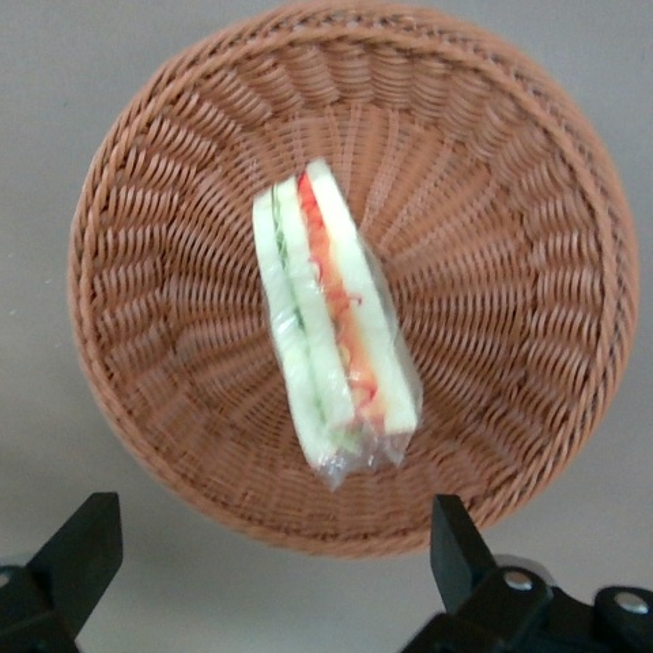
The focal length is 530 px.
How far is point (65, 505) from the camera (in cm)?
39.0
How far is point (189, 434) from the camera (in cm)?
32.7
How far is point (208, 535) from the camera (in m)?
0.38
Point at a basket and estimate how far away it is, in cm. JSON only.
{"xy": [153, 231], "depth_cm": 30.4}
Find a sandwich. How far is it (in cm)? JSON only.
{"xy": [333, 327], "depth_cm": 22.6}
